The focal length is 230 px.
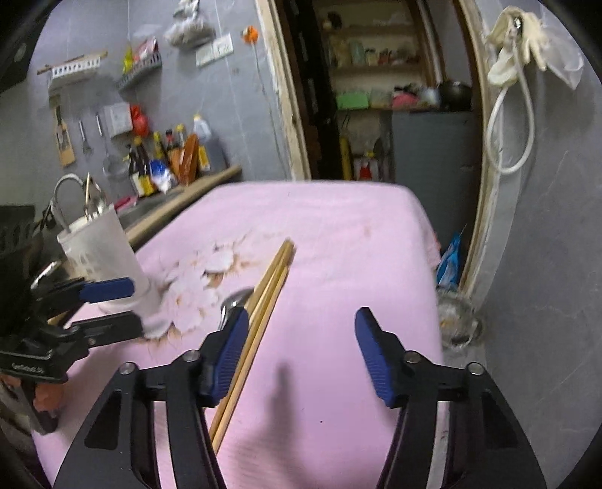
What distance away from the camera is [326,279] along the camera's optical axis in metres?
0.23

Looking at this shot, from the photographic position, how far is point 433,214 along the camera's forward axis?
3.470 ft

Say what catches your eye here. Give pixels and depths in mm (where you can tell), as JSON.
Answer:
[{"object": "chopsticks", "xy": [263, 312], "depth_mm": 200}, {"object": "spoon bowl", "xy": [235, 299], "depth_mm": 228}, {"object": "glass jar", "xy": [457, 320]}, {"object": "hose", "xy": [531, 116]}, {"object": "open doorway", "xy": [376, 113]}, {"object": "holder", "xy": [102, 252], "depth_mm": 179}]

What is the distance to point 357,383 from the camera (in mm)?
131

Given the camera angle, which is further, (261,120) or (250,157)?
(250,157)

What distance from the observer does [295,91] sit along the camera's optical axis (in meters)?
0.69

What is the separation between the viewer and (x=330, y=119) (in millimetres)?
1350

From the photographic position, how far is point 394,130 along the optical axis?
0.89 m

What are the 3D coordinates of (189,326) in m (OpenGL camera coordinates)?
(-0.110, -0.076, -0.207)

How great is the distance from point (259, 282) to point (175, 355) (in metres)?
0.12

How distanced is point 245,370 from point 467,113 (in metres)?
1.25

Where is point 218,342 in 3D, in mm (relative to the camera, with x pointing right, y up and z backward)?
(-33, -37, -85)

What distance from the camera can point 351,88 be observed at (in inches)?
61.95

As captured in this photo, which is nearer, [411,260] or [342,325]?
[342,325]

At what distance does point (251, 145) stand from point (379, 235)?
700 mm

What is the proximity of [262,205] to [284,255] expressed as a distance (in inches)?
7.05

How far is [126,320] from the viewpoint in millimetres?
115

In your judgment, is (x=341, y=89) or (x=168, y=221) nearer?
(x=168, y=221)
